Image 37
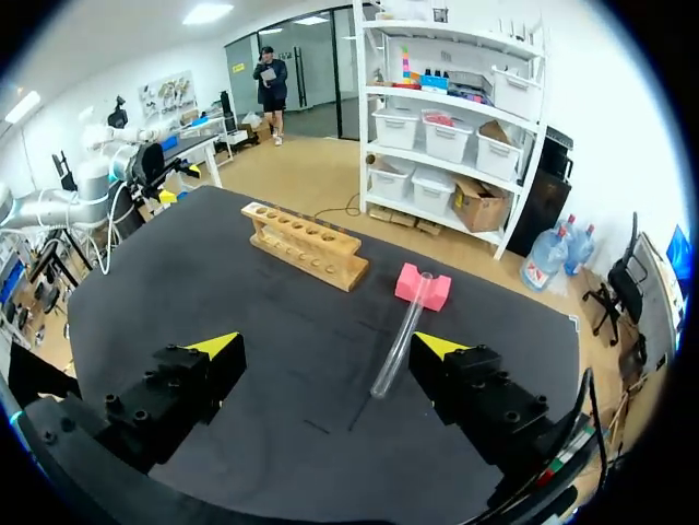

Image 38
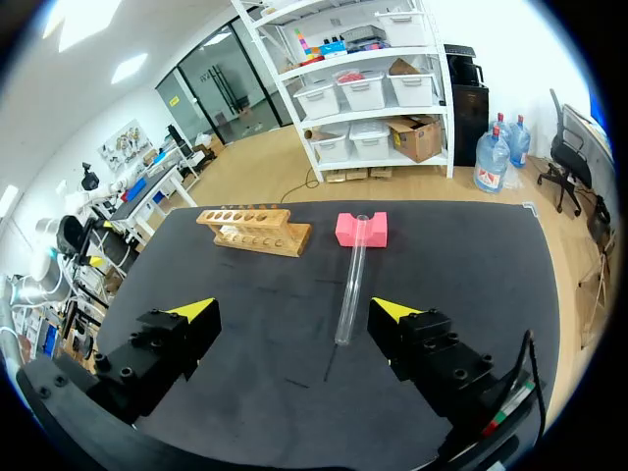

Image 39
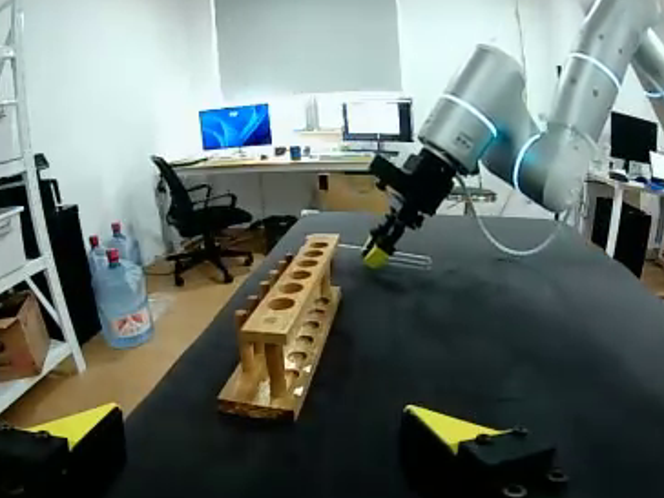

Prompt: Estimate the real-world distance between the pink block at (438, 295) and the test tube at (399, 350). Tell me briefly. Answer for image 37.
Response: About 0.10 metres, straight-line.

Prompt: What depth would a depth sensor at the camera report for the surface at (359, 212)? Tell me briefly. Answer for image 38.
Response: 0.39 metres or so.

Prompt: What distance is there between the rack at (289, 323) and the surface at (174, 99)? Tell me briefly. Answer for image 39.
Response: Estimated: 3.08 metres.

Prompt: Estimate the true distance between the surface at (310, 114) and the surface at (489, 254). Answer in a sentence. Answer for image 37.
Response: My estimate is 3.46 metres.

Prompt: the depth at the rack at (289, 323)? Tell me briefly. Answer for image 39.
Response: 0.28 metres from the camera.

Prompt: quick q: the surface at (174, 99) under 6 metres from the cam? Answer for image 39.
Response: yes

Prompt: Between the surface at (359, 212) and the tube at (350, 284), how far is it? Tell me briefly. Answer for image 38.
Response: ~0.16 metres

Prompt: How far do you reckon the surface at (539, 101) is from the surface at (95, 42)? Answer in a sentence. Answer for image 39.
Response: I'd say 3.20 metres.

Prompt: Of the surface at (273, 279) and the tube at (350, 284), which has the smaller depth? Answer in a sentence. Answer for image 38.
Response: The closer one is the tube at (350, 284).

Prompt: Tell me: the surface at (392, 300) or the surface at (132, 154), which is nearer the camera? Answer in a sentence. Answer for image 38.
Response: The surface at (392, 300) is in front.

